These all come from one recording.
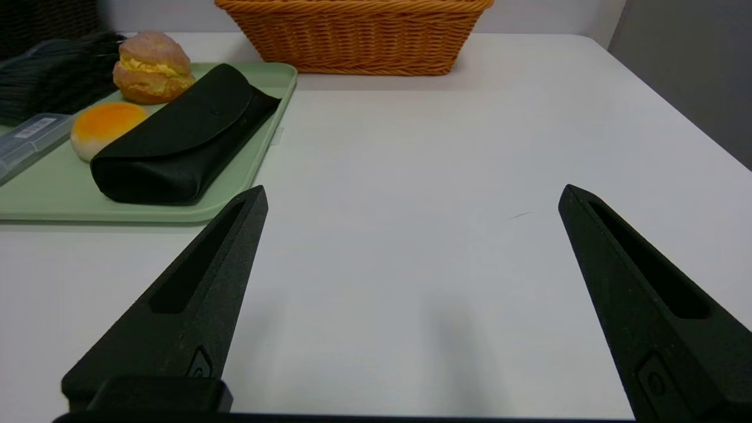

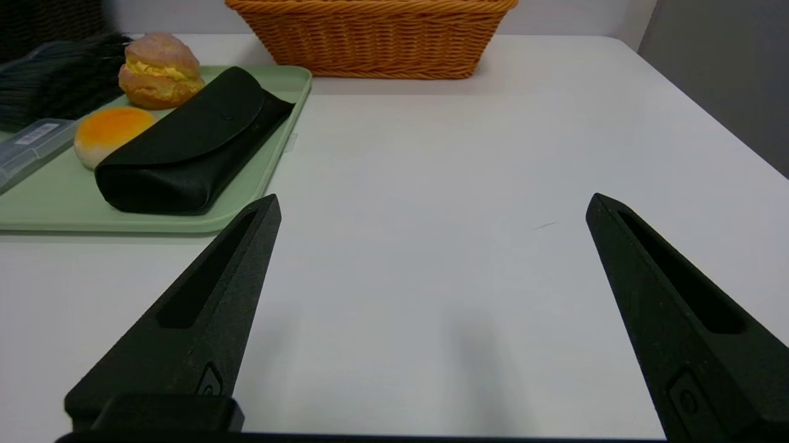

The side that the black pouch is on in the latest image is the left.
